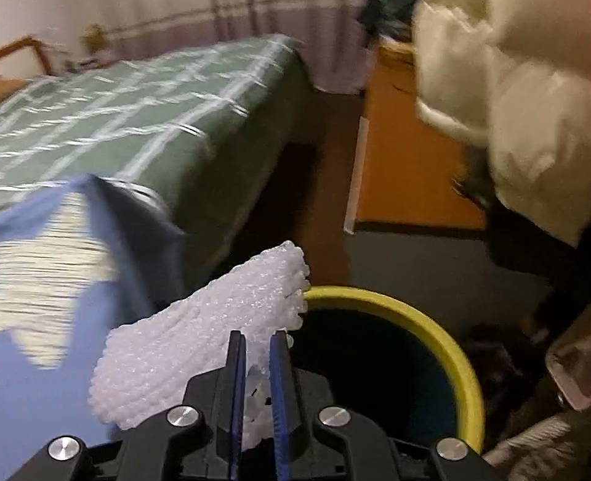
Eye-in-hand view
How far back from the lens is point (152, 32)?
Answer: 273.8cm.
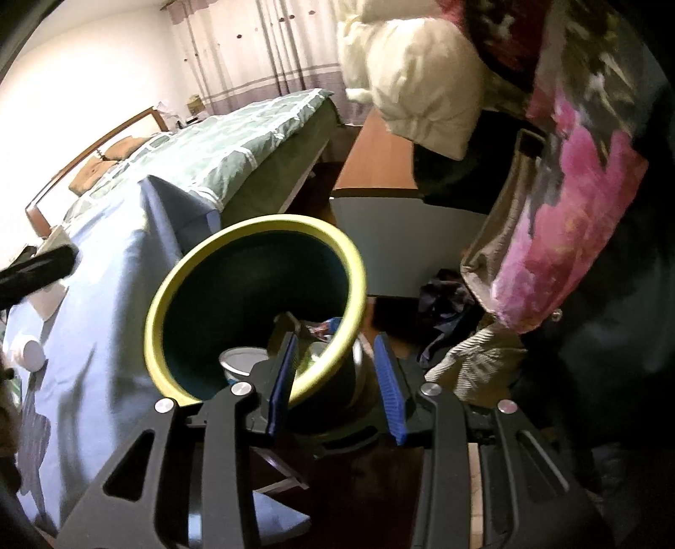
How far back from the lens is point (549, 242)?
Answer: 10.3cm.
